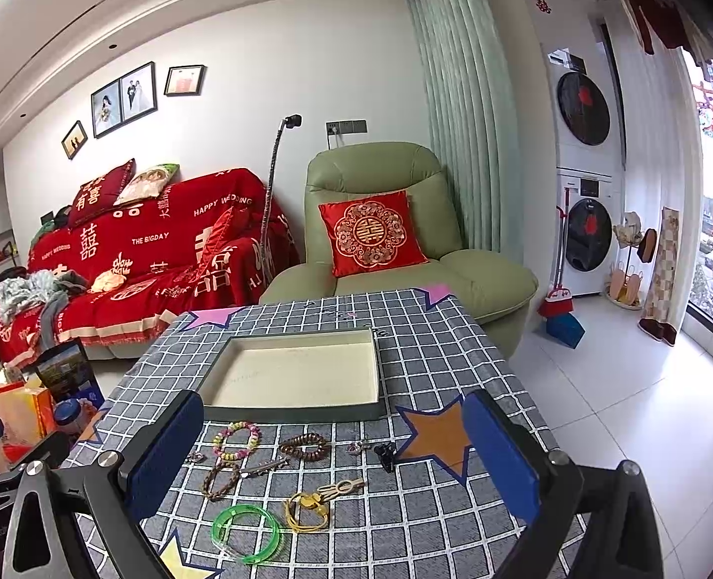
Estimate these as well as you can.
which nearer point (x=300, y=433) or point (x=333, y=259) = point (x=300, y=433)
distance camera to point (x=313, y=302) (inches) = 31
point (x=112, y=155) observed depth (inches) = 66
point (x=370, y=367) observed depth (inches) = 20
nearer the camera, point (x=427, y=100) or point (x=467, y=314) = point (x=467, y=314)
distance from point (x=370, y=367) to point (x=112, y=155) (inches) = 101
